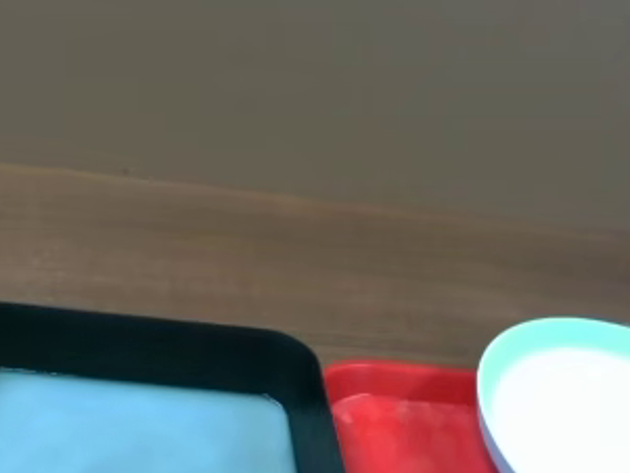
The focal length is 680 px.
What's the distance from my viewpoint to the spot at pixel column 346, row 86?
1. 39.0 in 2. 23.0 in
2
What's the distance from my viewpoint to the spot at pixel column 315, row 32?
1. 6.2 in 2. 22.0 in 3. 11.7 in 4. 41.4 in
2
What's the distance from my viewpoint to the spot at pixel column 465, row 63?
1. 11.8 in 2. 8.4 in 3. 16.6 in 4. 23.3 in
4
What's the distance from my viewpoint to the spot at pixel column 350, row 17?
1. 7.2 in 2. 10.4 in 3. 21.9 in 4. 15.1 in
3
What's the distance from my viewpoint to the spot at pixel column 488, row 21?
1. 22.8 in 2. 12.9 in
1
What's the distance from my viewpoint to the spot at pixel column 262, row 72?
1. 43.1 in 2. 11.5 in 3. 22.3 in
3
